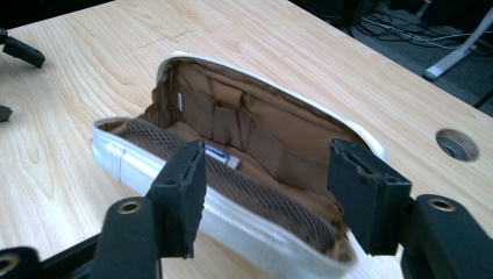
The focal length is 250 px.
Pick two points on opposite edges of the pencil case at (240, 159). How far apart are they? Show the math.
Real size ≈ 11.7 cm
Opposite edges: (203, 232), (278, 86)
Size in pixels = √((278 − 203)² + (232 − 86)²) = 164 px
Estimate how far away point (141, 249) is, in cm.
5.2
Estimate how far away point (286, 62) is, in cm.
38.2
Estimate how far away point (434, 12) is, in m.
1.795
